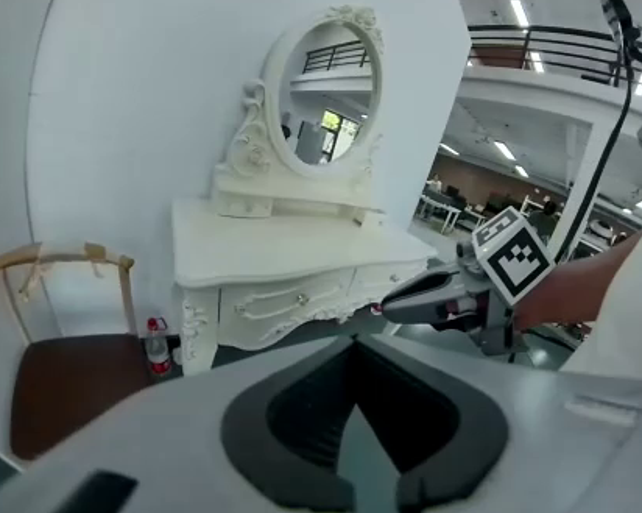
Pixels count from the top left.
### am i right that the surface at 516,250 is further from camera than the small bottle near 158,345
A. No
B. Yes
A. No

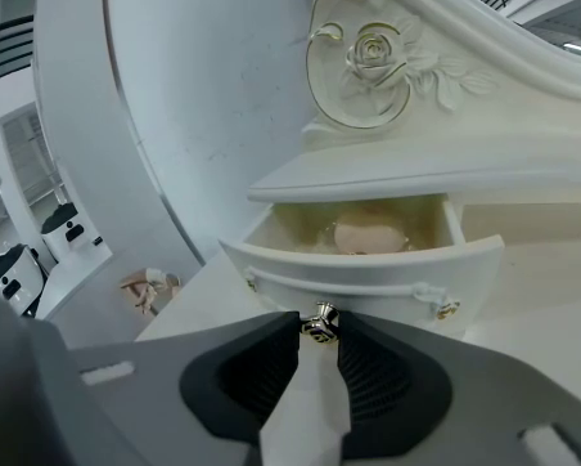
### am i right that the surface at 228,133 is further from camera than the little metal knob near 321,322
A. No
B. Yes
B. Yes

